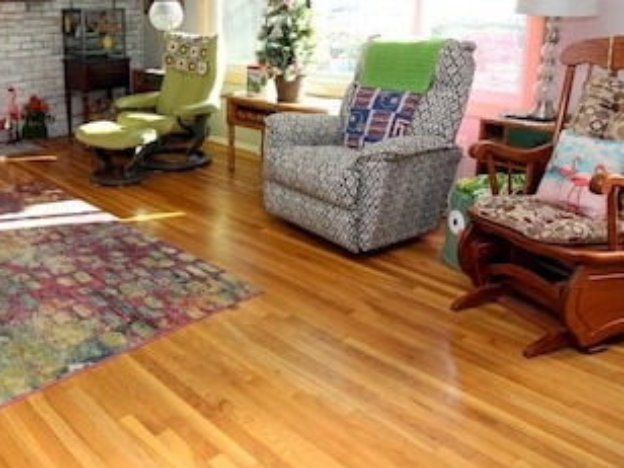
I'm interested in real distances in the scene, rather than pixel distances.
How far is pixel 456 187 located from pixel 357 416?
55.4 inches

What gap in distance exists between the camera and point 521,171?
312 cm

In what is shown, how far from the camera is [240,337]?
7.91 ft

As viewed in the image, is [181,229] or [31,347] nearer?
[31,347]

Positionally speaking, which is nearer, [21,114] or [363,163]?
[363,163]

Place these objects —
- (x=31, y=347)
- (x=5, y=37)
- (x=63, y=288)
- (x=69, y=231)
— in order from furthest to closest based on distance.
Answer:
(x=5, y=37) > (x=69, y=231) > (x=63, y=288) > (x=31, y=347)

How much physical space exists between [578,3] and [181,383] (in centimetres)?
241

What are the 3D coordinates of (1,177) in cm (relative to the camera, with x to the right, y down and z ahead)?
(-226, -40, 419)

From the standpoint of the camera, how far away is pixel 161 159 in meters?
4.72

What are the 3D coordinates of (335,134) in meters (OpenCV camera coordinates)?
(0.12, -0.57, 3.56)

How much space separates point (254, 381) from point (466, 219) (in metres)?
1.32

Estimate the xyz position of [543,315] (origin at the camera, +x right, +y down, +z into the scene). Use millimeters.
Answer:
(877, 299, 2738)

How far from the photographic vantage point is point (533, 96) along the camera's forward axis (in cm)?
351

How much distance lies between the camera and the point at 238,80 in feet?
17.1

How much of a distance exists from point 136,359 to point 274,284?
0.81m

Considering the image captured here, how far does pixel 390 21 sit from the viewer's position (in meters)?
4.15

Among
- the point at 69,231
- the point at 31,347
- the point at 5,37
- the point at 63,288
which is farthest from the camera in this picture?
the point at 5,37

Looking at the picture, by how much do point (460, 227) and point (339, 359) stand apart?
1030mm

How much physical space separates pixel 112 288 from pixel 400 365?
124cm

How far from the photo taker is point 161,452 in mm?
1806

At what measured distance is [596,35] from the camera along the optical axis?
3.35m

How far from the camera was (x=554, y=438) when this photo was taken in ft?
6.71
